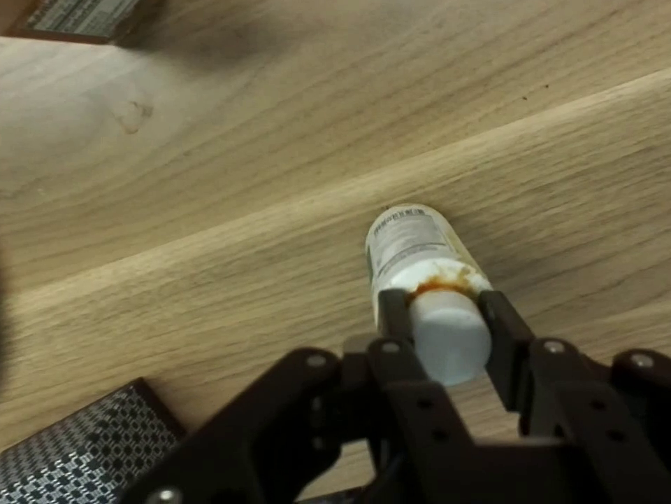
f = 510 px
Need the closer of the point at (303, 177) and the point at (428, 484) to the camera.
The point at (428, 484).
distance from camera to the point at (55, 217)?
26 cm.
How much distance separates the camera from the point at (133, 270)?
26 cm.
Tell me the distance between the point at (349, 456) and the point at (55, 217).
20 cm.
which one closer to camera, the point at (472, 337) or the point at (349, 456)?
The point at (472, 337).
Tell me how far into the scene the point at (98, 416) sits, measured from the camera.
25 cm.
